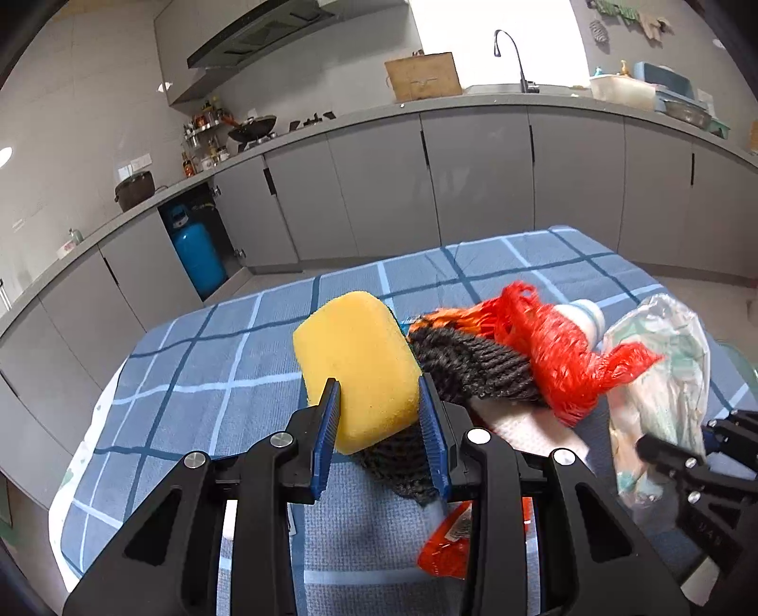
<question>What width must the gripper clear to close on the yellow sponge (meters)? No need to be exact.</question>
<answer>0.05 meters</answer>
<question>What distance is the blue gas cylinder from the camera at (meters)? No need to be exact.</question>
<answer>1.46 meters</answer>
